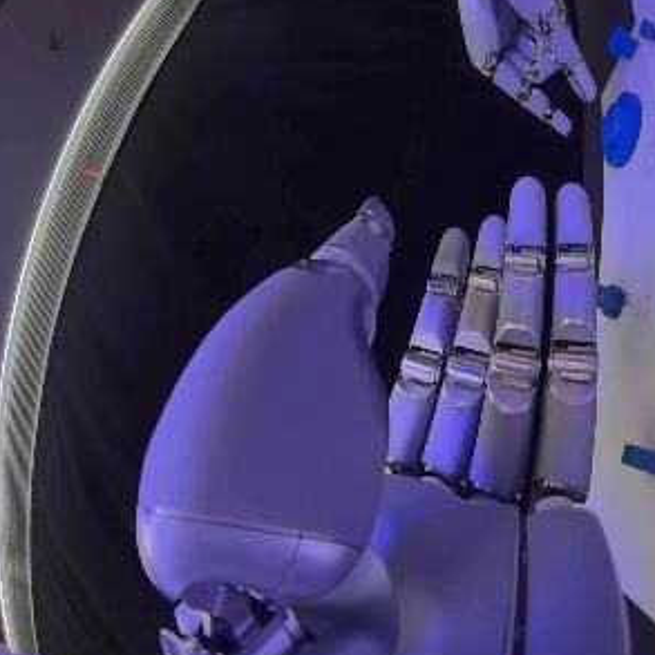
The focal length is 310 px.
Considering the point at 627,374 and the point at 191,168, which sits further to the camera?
the point at 191,168

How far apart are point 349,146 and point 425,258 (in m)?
0.283

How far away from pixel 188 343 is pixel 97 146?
886mm

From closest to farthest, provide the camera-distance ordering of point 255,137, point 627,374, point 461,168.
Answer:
point 627,374, point 461,168, point 255,137

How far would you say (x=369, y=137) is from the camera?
0.644 meters

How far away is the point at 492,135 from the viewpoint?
0.540 metres

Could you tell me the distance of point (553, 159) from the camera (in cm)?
50.6

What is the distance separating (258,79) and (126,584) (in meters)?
1.339

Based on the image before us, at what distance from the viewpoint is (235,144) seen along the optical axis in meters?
0.785

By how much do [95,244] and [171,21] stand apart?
34.73 inches

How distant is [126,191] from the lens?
3.138ft

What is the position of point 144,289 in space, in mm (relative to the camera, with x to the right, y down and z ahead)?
(-559, -82, 840)

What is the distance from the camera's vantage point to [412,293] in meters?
0.571

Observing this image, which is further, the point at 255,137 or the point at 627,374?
the point at 255,137

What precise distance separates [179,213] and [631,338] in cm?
98.2

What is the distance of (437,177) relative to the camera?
22.71 inches

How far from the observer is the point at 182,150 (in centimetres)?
87.1

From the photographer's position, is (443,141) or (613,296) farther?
(443,141)

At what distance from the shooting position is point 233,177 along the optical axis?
0.769m

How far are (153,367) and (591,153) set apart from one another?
0.996 m

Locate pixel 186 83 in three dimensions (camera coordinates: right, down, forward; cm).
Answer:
(-54.8, -71.3, 93.8)

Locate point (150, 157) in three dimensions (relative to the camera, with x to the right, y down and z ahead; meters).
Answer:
(-0.644, -0.469, 0.931)

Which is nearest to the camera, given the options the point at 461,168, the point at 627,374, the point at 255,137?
the point at 627,374
